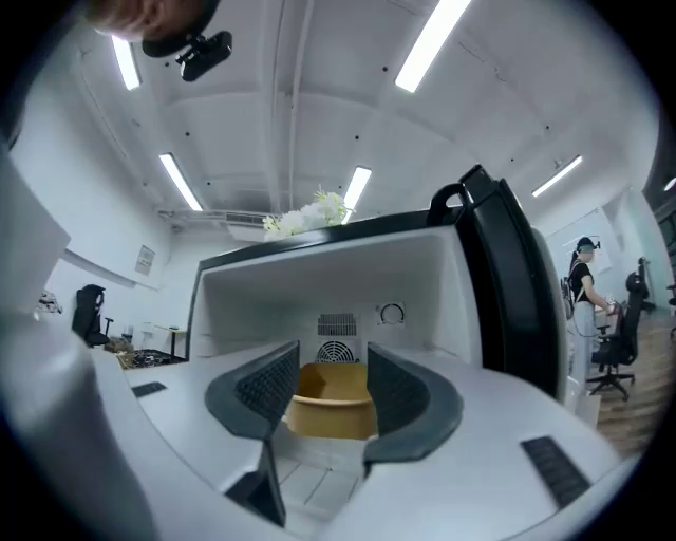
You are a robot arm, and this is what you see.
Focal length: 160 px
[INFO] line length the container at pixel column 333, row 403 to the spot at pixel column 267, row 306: 30.0 cm
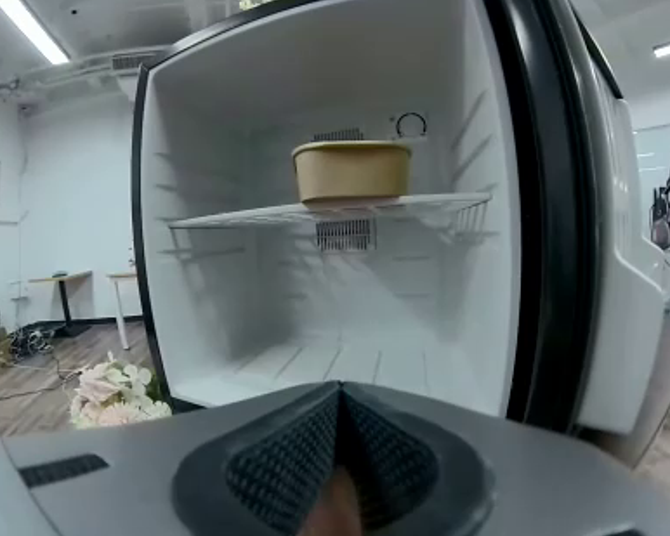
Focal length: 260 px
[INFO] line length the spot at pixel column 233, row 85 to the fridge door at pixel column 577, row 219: 39.4 cm
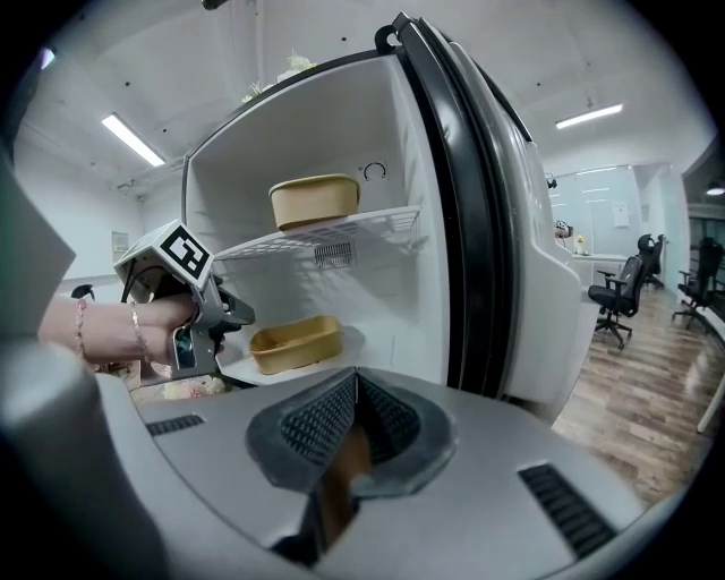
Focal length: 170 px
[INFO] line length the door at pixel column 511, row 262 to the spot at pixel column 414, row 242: 17.7 cm
